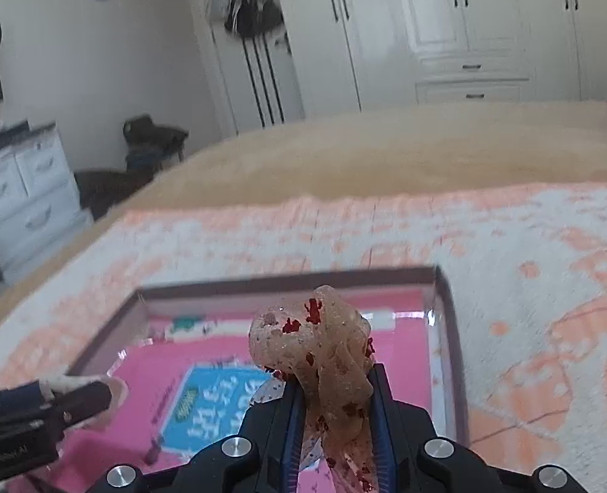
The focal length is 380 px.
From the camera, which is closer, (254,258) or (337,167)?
(254,258)

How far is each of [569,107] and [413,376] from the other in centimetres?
143.8

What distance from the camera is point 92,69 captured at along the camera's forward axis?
6.429 feet

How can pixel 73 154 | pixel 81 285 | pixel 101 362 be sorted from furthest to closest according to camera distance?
pixel 73 154 → pixel 81 285 → pixel 101 362

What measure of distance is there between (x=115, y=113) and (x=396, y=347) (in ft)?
8.30

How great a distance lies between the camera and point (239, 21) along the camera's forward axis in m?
2.80

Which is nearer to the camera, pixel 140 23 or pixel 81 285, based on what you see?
pixel 81 285

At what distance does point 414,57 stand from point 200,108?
1.87 meters

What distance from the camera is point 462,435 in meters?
0.16

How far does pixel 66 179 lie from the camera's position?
146.8cm

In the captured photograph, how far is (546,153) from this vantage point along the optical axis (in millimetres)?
641

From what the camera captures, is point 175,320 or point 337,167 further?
point 337,167

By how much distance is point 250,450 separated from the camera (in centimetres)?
7.1

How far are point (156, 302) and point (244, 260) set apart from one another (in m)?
0.13

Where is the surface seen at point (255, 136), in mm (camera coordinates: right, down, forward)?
(-200, -450, 1492)

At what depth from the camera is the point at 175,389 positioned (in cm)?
27.8

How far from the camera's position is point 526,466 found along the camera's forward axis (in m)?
0.15

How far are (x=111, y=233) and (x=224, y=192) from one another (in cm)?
25.3

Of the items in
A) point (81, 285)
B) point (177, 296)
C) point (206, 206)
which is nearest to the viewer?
point (177, 296)

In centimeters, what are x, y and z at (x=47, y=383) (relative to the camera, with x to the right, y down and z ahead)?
(-18.3, 9.0, 20.9)

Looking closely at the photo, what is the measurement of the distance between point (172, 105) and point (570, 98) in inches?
116.64

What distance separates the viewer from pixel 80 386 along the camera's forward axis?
183 mm

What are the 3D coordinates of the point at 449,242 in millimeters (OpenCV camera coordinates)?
(153, -6, 379)
